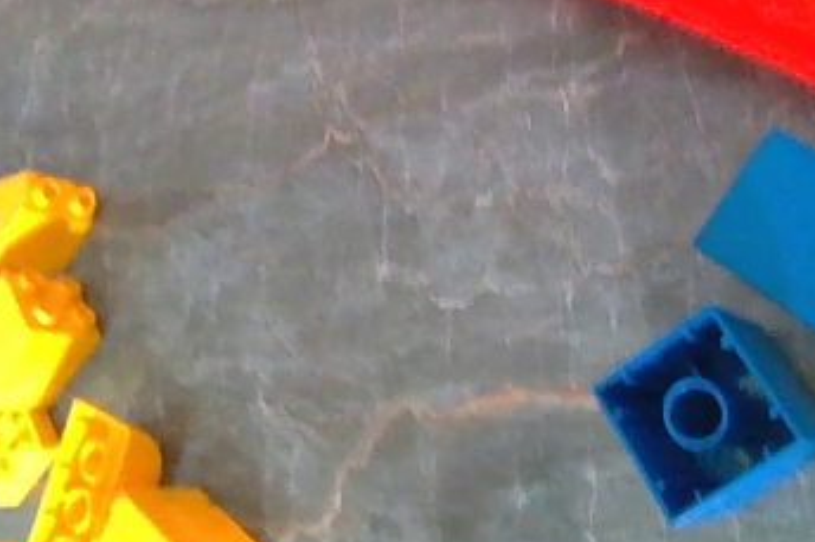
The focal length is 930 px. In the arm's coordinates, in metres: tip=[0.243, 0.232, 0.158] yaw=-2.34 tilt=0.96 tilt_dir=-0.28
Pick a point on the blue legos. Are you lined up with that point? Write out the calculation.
Blue legos: at (709, 410)
Spot straight below the gripper: (768, 482)
Offset right in the image ≈ -0.011 m
Offset up in the image ≈ 0.014 m
Image right, in the arm's axes = (cos(yaw), sin(yaw)) = (cos(-2.34), sin(-2.34)) = (-0.696, -0.718)
Image up, in the arm's axes = (-sin(yaw), cos(yaw)) = (0.718, -0.696)
Move = offset right · image right + offset up · image up = -0.011 · (-0.696, -0.718) + 0.014 · (0.718, -0.696) = (0.018, -0.002) m
Target = tip + move = (0.243, 0.232) + (0.018, -0.002) = (0.261, 0.230) m
Length of the move = √(0.018² + (-0.002)²) = 0.018 m
Lined up (within 0.02 m)? 0.018 < 0.02, so yes
